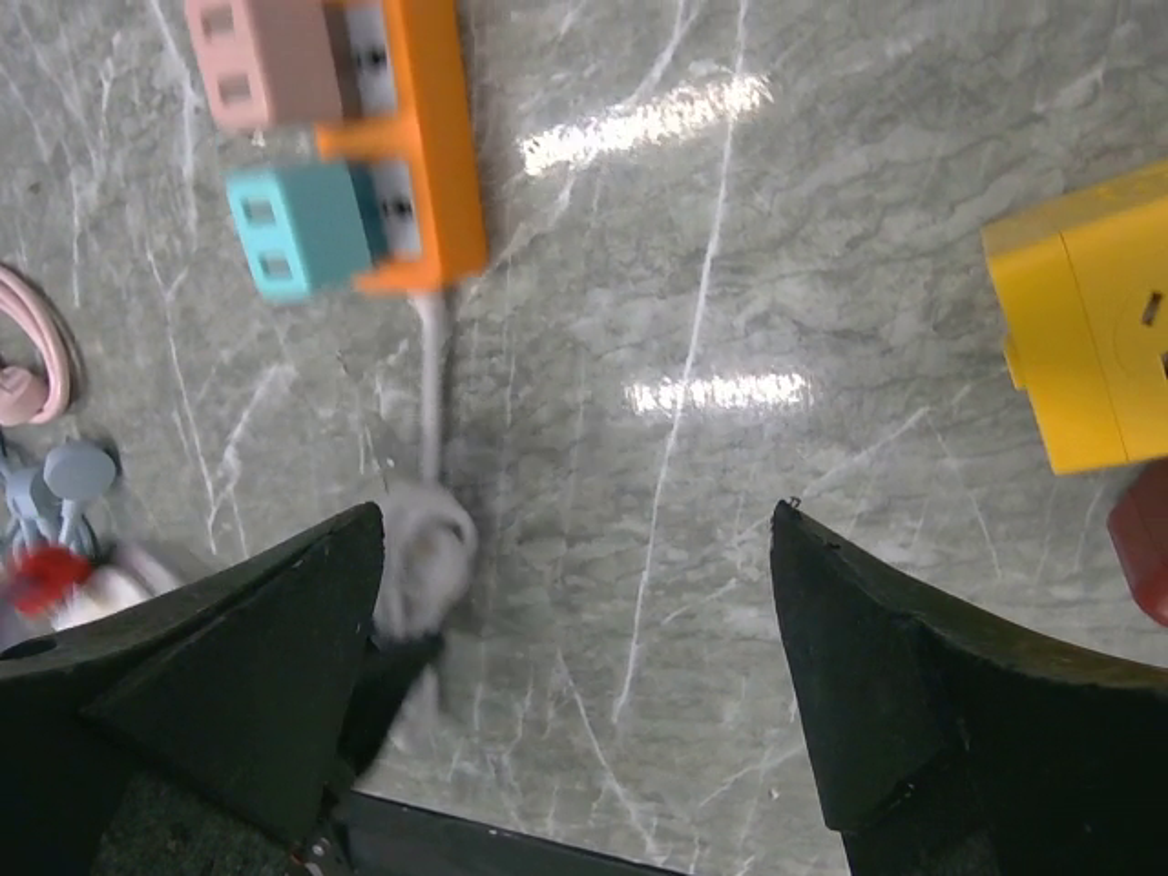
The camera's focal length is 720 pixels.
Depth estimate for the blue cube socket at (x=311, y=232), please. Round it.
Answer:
approx. 0.23 metres
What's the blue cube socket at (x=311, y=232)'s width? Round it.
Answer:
approx. 0.05 metres
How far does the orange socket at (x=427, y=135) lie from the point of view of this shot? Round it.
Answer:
approx. 0.25 metres
